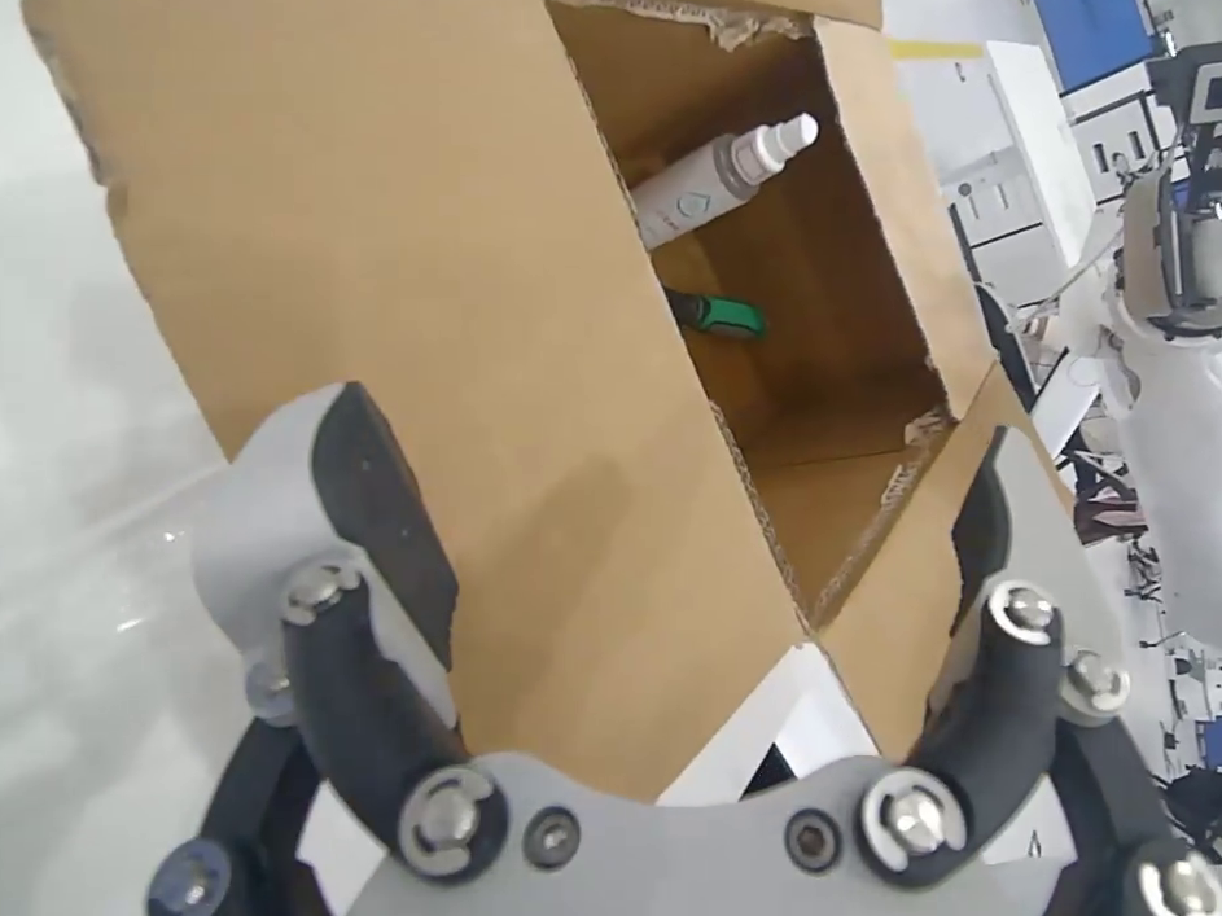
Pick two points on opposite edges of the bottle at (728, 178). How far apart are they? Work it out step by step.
Actual size ≈ 3.8 cm
Opposite edges: (708, 143), (742, 203)
Apparent size = √((742 - 708)² + (203 - 143)²) = 69 px
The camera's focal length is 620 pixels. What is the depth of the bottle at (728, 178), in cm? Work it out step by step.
Distance = focal length · actual size / apparent size = 620 · 3.8 / 69 = 34.1 cm
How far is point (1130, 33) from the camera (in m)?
5.015
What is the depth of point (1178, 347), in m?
0.378
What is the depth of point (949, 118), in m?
3.380
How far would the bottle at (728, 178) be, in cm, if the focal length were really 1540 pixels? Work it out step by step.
Distance = focal length · actual size / apparent size = 1540 · 3.8 / 69 = 84.8 cm
